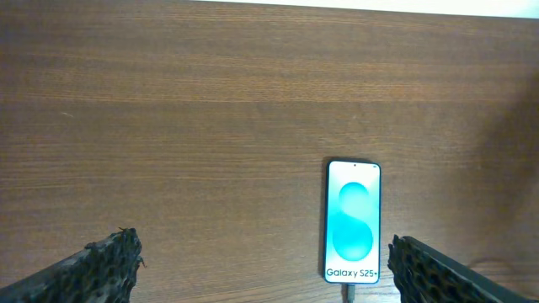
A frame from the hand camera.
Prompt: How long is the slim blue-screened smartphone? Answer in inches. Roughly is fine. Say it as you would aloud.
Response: six inches

